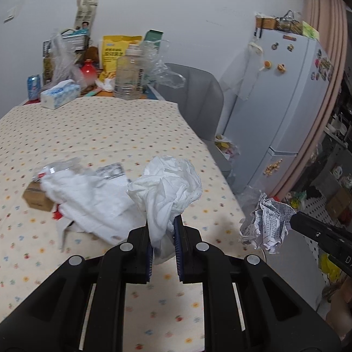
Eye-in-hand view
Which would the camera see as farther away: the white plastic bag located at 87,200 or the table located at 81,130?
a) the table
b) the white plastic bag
a)
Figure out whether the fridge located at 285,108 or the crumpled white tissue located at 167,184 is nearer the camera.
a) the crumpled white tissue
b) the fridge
a)
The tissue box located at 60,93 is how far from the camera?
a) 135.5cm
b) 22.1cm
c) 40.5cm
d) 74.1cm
c)
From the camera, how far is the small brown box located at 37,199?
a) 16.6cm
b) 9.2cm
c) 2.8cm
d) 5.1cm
a)
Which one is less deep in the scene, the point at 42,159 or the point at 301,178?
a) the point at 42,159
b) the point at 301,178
a)
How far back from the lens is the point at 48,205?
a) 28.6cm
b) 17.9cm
b)
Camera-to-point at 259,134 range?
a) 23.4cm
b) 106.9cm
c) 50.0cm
b)
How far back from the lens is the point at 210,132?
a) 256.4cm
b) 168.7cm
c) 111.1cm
c)
